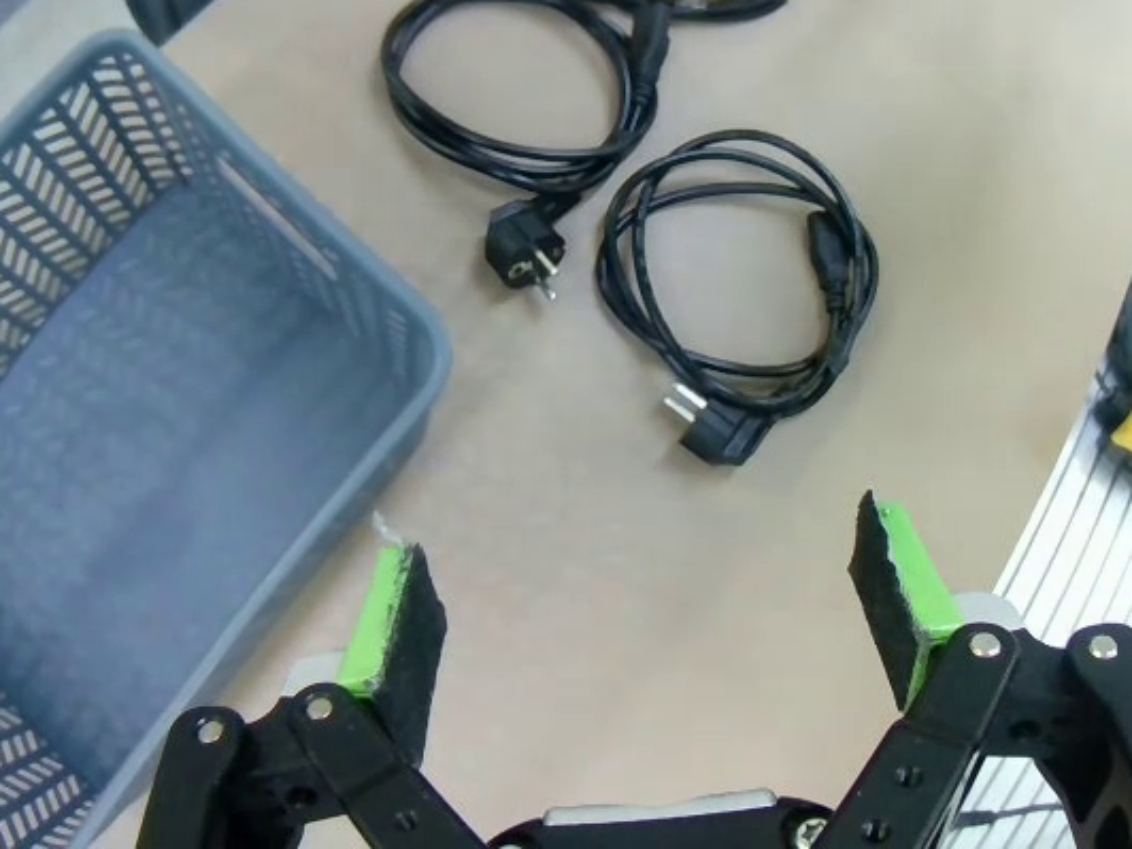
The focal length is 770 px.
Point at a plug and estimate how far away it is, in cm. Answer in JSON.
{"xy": [722, 435], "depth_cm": 37.4}
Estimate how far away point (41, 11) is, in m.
1.053
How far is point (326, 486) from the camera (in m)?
0.347
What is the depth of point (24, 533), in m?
0.294
